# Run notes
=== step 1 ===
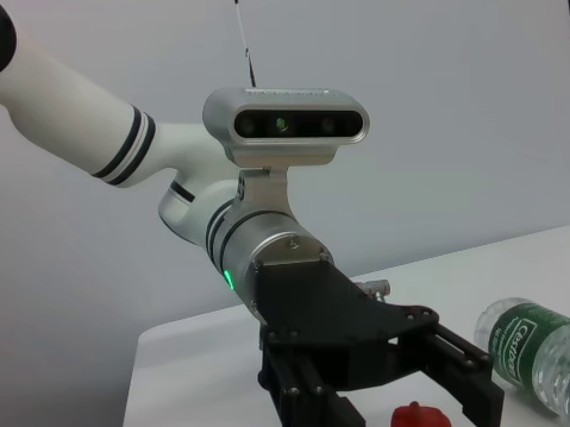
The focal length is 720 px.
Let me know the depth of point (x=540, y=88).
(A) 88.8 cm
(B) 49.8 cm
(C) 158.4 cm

(A)

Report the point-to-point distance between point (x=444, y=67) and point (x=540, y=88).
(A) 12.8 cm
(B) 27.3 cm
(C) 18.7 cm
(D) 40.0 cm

(A)

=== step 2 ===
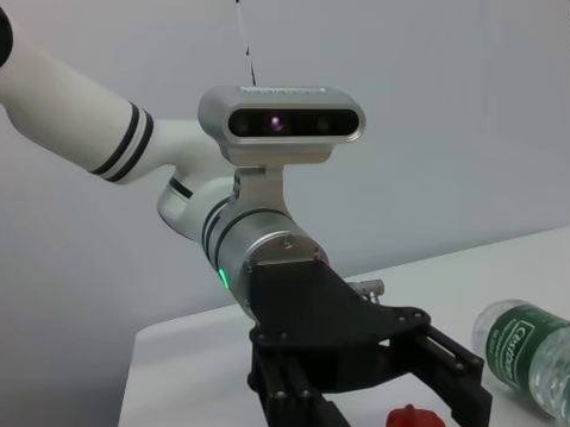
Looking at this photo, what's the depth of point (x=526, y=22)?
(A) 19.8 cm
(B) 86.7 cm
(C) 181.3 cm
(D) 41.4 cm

(B)

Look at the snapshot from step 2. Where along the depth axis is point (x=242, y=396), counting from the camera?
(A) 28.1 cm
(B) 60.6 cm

(B)

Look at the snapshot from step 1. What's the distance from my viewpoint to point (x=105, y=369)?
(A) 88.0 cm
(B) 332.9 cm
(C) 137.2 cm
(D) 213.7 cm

(A)

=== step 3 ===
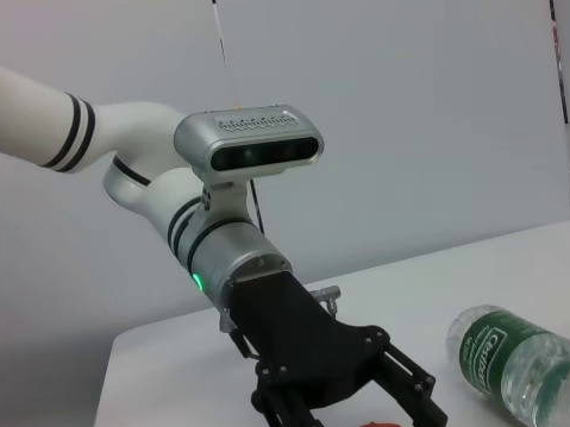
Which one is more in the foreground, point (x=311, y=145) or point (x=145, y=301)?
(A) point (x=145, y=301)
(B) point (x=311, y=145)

(B)

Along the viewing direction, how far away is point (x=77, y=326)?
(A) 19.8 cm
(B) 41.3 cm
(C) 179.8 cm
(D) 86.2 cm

(D)

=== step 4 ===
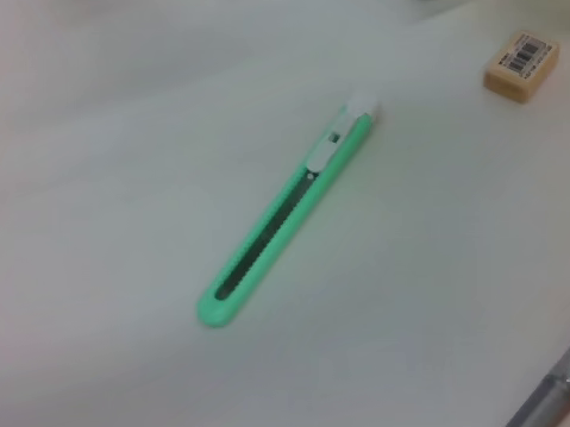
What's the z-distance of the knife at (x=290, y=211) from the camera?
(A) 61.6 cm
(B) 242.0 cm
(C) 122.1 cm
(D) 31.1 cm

(D)

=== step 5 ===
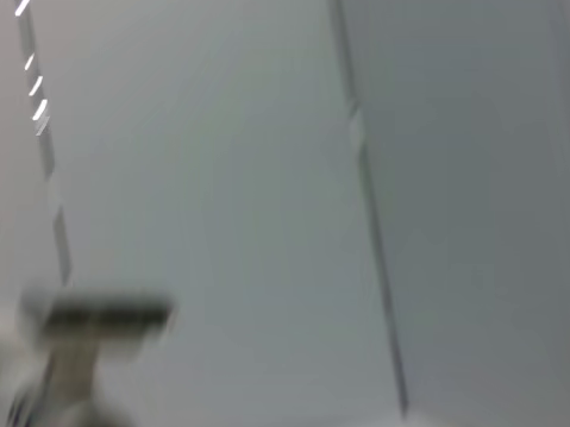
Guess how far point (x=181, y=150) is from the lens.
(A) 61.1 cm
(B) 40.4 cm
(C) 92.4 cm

(C)

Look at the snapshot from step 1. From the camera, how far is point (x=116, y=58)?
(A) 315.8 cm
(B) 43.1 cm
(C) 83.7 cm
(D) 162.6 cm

(C)

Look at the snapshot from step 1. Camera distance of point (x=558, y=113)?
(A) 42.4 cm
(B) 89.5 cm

(B)

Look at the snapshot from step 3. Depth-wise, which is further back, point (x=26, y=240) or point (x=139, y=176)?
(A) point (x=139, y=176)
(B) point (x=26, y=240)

(B)

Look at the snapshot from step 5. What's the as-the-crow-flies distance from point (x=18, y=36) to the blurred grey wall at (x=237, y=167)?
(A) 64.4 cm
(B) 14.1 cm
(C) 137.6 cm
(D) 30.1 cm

(D)

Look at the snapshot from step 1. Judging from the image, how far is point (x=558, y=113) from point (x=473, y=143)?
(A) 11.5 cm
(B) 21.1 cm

(A)

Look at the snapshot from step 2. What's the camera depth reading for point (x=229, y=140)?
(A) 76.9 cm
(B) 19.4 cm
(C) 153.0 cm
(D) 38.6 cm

(D)

